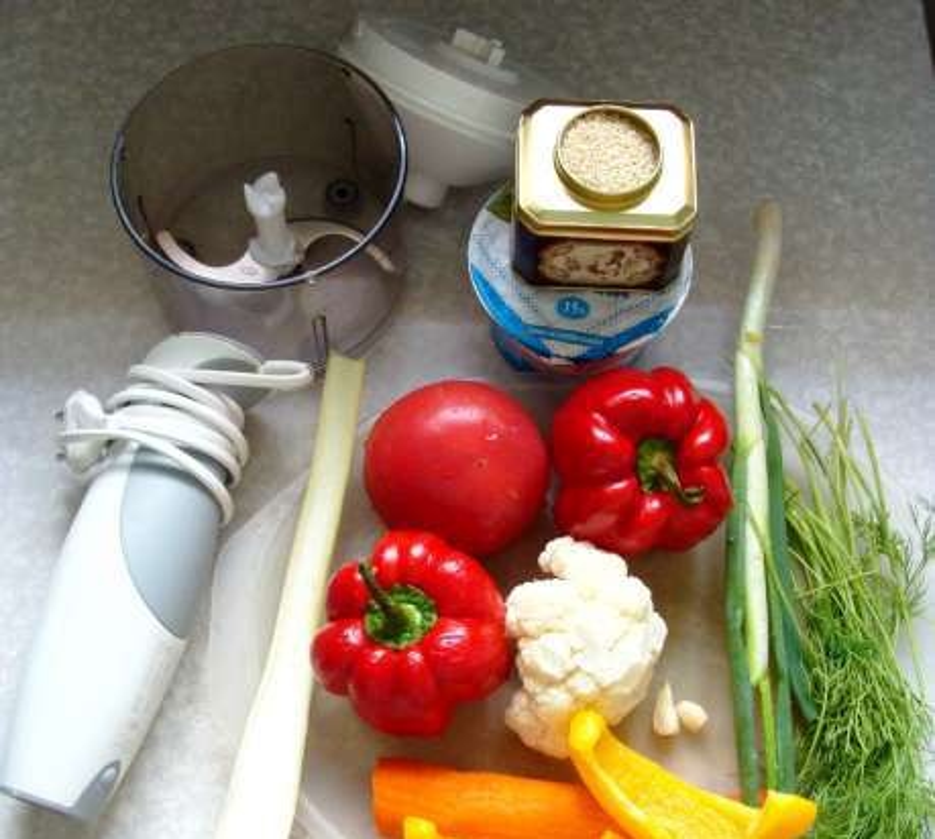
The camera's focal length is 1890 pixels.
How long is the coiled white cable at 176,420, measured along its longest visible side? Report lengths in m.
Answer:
0.110m
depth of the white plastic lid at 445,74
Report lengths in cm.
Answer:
83.5cm
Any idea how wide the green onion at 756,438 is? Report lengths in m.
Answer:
0.012m
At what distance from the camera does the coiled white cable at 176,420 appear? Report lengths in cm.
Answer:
80.1cm
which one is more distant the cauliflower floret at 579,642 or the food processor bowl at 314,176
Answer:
The food processor bowl
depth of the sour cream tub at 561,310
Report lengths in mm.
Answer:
797mm
